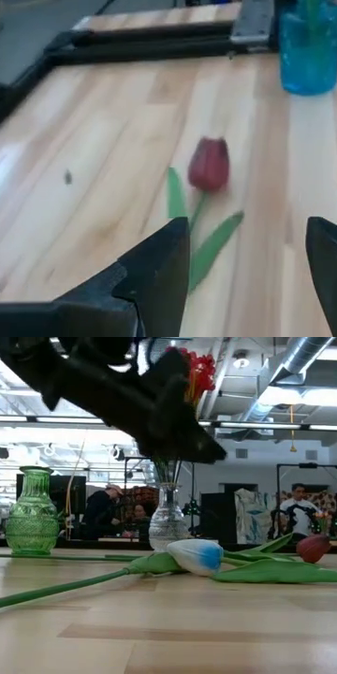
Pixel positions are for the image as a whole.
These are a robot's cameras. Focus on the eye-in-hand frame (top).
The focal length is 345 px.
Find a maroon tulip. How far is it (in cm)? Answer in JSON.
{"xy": [211, 163], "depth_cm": 27.7}
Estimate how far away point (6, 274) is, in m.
0.273
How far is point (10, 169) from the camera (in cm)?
36.7
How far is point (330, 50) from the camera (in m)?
0.352
